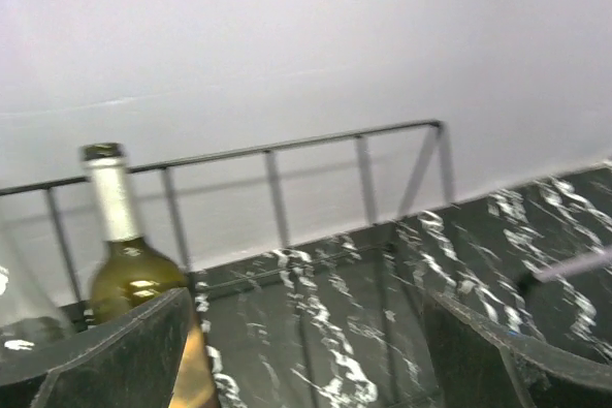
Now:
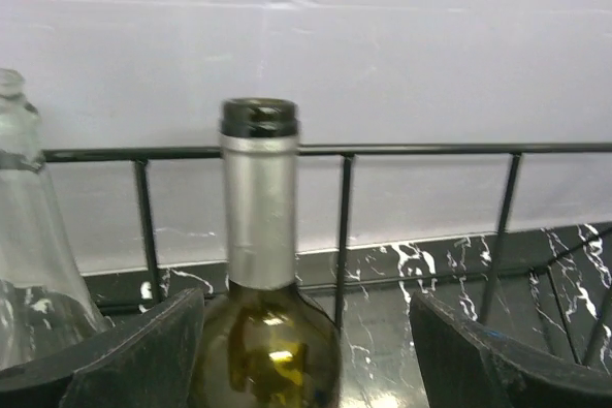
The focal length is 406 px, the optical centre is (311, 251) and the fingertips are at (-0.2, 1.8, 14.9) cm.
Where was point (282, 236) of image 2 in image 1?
[127, 210]
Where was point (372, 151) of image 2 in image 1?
[182, 162]
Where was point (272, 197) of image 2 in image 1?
[116, 189]
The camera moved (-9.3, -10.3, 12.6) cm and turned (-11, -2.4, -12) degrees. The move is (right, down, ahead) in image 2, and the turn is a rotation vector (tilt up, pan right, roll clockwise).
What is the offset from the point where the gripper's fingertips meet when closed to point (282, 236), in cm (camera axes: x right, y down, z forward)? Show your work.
In image 1: (127, 210)
Lens distortion: small
With the camera's turn undone = (127, 210) rotated by (11, 2.4, 12) degrees = (160, 93)
Parallax in y = 93 - 236 = -143 px
Pixels from centre = 93 - 251 = -158 px
Depth = (focal length * move down - pixels from centre * move ahead) / parallax = (406 * (-10.3) - (-158) * 12.6) / (-143) = (-4181.8 - (-1990.8)) / (-143) = -2191 / (-143) = 15.3 cm
Right of the camera = (x - centre x) * depth / focal length = (282 - 311) * 15.3 / 406 = -1.1 cm
Down from the camera = (y - centre y) * depth / focal length = (236 - 251) * 15.3 / 406 = -0.6 cm
Offset = (right, down, depth) - fingertips = (-1.1, -0.6, 15.3) - (-0.2, 1.8, 14.9) = (-0.9, -2.4, 0.4) cm
If I closed now, would that point be between the fingertips? no
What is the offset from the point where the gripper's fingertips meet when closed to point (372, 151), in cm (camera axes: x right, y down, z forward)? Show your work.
In image 1: (182, 162)
Lens distortion: small
With the camera's turn undone = (182, 162) rotated by (11, 2.4, 12) degrees = (223, 52)
Parallax in x = 223 - 372 = -149 px
Pixels from centre = 223 - 311 = -88 px
Depth = (focal length * move right - pixels from centre * move ahead) / parallax = (406 * (-9.3) - (-88) * 12.6) / (-149) = (-3775.8 - (-1108.8)) / (-149) = -2667 / (-149) = 17.9 cm
Right of the camera = (x - centre x) * depth / focal length = (372 - 311) * 17.9 / 406 = 2.7 cm
Down from the camera = (y - centre y) * depth / focal length = (151 - 251) * 17.9 / 406 = -4.4 cm
Offset = (right, down, depth) - fingertips = (2.7, -4.4, 17.9) - (-0.2, 1.8, 14.9) = (2.9, -6.2, 3.0) cm
If I closed now, would that point be between the fingertips? no
